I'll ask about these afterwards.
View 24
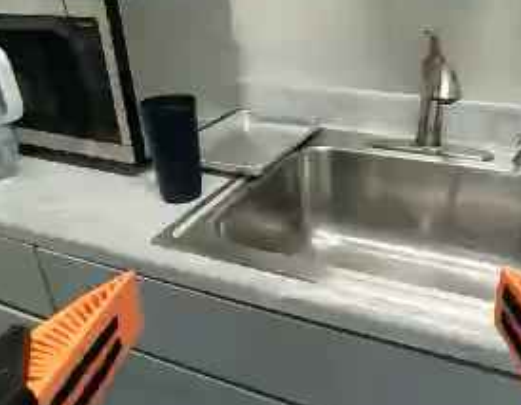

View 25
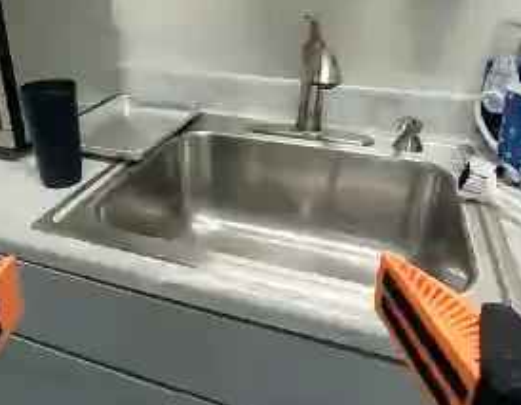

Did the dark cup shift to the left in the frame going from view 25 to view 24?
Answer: No
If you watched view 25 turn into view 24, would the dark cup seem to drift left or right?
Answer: Right
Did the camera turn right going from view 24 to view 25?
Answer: Yes
